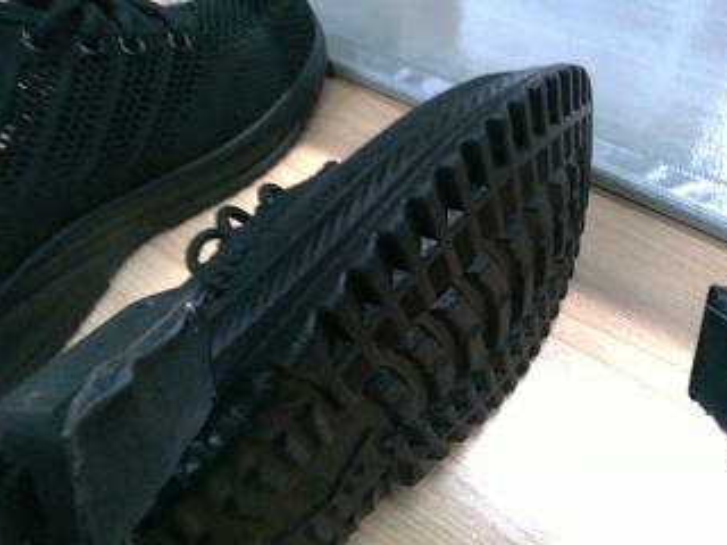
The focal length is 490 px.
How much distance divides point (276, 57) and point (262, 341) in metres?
0.199

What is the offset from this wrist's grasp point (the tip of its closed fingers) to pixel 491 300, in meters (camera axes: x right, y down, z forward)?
(0.018, 0.000, 0.026)

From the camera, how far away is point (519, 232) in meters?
0.138

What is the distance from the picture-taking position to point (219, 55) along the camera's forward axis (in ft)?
0.759

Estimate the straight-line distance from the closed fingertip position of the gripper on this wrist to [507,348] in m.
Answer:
0.055

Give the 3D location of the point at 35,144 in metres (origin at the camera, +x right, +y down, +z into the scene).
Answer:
(-0.119, -0.047, 0.189)

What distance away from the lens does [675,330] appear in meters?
0.179

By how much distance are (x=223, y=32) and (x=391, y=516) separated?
220mm

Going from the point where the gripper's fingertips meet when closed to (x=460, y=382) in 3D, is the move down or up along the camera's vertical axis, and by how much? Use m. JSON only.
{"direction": "down", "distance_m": 0.024}

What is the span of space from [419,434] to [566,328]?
0.086 meters

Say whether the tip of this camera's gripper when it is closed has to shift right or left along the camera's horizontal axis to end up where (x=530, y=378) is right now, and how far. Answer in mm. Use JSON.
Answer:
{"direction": "right", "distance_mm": 44}

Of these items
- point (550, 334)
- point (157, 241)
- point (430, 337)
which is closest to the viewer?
point (430, 337)

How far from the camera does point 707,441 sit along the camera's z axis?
0.157 metres

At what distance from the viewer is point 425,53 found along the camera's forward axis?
30.0cm

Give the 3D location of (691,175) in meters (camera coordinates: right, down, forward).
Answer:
(0.153, -0.045, 0.217)

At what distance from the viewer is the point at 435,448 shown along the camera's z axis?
14.9cm

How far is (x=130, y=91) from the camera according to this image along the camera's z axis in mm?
207

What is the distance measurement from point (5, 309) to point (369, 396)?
156mm

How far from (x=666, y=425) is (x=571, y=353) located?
0.130ft

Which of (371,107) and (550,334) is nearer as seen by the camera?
(550,334)

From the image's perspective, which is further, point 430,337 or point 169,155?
point 169,155

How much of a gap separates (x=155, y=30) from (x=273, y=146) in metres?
0.071

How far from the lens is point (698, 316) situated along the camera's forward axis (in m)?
0.181

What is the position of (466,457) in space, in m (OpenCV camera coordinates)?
(0.036, 0.064, 0.167)

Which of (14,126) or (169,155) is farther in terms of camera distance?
(169,155)

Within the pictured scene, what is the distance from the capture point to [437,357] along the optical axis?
128 mm

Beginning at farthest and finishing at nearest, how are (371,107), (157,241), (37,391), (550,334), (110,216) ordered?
(371,107) > (157,241) > (110,216) > (550,334) > (37,391)
